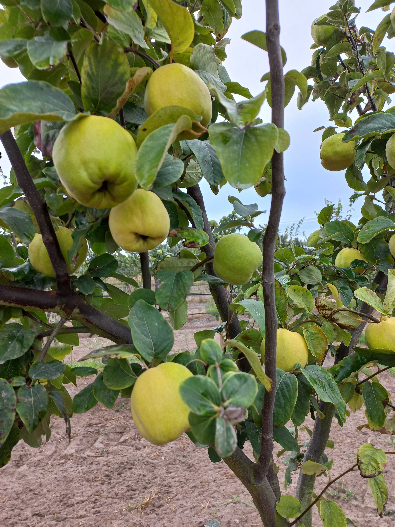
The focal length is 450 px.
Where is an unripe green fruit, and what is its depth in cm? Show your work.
Pixel: (95, 162)
Opposite edges: (77, 117), (114, 206)
Size in pixels = √((114 - 77)² + (206 - 117)²) = 96 px
Actual size ≈ 8.4 cm
Depth = focal length · actual size / size in pixels = 450 · 8.4 / 96 = 39.4 cm
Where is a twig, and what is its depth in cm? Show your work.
Pixel: (51, 338)
Opposite edges: (38, 361), (63, 318)
Size in pixels = √((63 - 38)² + (361 - 318)²) = 50 px
Actual size ≈ 6.3 cm
Depth = focal length · actual size / size in pixels = 450 · 6.3 / 50 = 56.7 cm
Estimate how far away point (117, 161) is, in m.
0.396
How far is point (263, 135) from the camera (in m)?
0.364
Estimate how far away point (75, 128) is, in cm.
39.1
